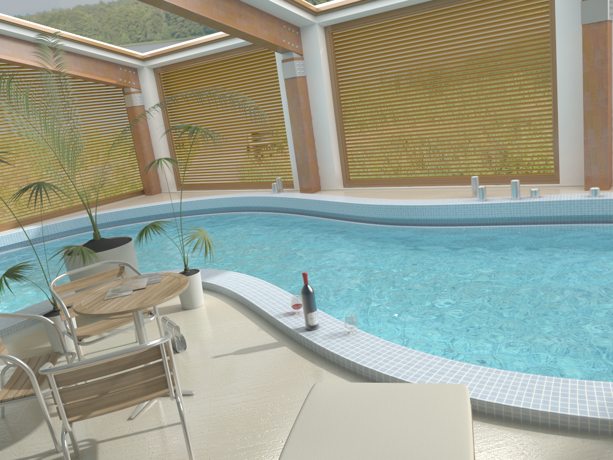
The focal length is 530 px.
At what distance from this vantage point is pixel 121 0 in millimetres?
16933

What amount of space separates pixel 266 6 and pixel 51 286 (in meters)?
6.59

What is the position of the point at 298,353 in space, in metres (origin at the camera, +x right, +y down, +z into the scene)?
(-0.06, 0.87, 3.77)

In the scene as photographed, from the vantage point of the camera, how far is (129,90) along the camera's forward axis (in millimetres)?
12738

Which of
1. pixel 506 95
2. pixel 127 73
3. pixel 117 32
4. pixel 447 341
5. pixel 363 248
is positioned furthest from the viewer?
pixel 117 32

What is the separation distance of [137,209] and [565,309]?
8.84 metres

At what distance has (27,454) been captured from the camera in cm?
301

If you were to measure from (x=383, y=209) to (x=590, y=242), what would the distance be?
2.89m

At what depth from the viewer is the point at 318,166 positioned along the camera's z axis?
34.0 ft

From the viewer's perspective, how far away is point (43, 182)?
4070mm

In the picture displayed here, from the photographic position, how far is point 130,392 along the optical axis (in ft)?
8.44

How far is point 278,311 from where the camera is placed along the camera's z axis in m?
4.38

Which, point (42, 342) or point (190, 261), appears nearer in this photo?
point (42, 342)

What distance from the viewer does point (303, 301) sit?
3.88 meters

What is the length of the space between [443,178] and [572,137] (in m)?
2.18

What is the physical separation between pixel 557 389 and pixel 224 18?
7.35 m

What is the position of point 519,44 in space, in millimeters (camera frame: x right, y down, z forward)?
(3260, -2847, 8131)

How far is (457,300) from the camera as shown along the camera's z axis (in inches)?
194

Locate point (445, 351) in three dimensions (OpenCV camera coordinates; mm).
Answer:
(1054, 922, 4037)

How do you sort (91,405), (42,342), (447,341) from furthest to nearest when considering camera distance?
(42,342)
(447,341)
(91,405)

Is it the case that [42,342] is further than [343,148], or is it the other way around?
[343,148]

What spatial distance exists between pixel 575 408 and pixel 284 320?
7.12 feet

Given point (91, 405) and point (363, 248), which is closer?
point (91, 405)
